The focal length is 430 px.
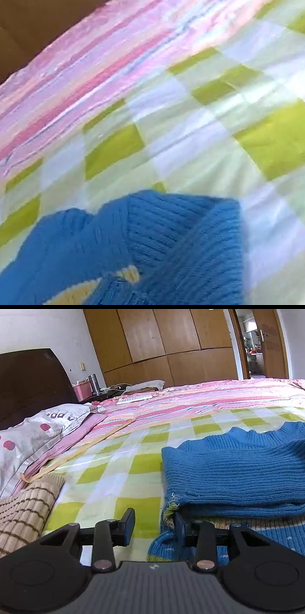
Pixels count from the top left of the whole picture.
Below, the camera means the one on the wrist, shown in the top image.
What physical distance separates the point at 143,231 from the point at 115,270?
27 mm

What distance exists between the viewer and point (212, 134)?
304 millimetres

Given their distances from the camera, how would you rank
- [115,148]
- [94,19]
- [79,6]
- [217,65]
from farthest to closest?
[79,6]
[94,19]
[217,65]
[115,148]

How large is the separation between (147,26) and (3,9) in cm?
161.2

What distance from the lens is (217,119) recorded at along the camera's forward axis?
318 mm

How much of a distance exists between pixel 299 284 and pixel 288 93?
0.158 meters

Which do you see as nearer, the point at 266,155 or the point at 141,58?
the point at 266,155

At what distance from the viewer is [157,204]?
24.9 cm

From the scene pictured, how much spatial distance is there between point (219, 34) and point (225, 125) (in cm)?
20.7

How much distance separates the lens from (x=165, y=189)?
0.283 meters

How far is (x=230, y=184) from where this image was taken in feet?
0.827

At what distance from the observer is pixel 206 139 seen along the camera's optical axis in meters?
0.304

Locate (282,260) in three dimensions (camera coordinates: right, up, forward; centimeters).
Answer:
(6.1, -4.7, 19.0)

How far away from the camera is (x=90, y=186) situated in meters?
0.344

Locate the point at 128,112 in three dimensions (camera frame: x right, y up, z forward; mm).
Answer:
(-23, 40, 424)

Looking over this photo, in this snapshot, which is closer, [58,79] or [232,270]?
[232,270]

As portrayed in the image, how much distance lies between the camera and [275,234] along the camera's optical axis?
20.4 centimetres
